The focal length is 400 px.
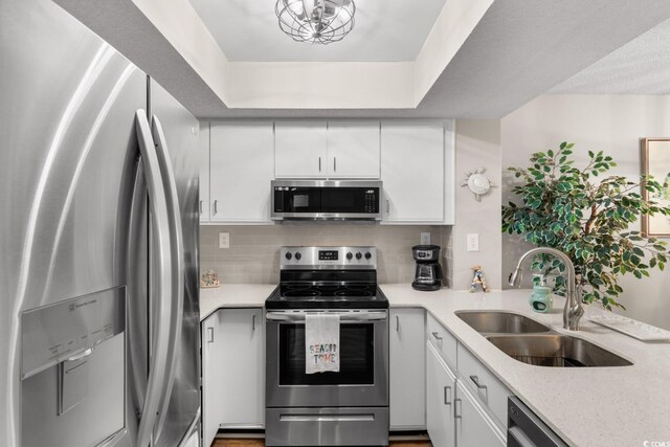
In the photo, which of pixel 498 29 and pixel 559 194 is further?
pixel 559 194

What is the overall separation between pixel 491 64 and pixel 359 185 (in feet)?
3.77

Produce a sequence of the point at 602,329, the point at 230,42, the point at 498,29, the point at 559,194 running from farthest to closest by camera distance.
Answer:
the point at 559,194 > the point at 230,42 > the point at 602,329 > the point at 498,29

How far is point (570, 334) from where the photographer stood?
5.74 ft

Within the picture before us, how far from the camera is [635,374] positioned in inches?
51.6

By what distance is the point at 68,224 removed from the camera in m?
0.61

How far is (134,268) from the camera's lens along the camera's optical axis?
0.77m

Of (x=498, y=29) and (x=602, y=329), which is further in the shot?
(x=602, y=329)

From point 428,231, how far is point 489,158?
2.33ft

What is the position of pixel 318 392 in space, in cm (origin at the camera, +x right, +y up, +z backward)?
(-10, -102, -243)

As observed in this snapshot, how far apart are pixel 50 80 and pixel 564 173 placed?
10.3 feet

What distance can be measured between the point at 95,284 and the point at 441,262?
2781 millimetres

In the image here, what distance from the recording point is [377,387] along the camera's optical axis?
2.45 m

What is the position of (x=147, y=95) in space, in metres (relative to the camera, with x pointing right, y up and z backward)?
(-0.40, 0.27, -0.85)

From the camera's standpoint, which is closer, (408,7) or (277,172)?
(408,7)

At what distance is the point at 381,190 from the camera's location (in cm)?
276

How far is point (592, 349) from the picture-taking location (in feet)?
5.38

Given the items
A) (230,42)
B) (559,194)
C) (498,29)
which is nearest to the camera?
(498,29)

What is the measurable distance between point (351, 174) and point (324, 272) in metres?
0.77

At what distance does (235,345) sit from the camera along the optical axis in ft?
8.28

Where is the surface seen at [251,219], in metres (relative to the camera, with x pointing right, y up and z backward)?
(-0.59, 0.03, -2.83)

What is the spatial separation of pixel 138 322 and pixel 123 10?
119 centimetres

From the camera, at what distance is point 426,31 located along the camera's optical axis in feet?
6.97
